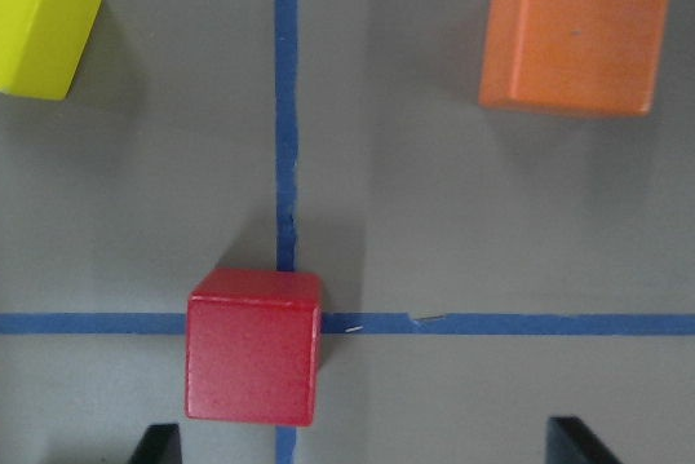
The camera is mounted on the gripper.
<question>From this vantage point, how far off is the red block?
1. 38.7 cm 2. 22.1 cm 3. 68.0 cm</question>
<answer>2</answer>
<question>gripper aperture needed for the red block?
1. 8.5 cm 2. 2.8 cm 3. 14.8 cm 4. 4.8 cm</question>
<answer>4</answer>
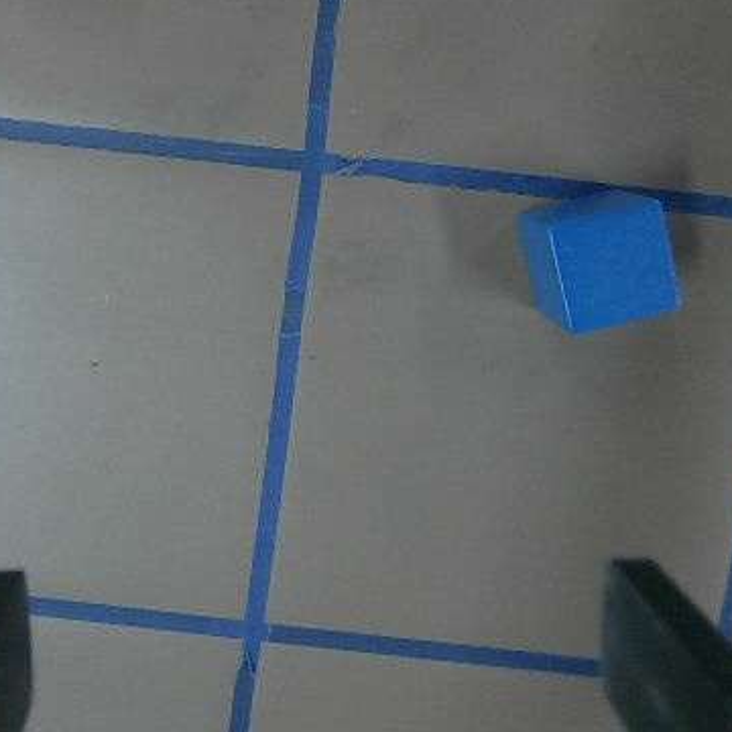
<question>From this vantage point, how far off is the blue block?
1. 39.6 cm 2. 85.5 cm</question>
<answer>1</answer>
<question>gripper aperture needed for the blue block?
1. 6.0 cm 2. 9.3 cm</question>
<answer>1</answer>
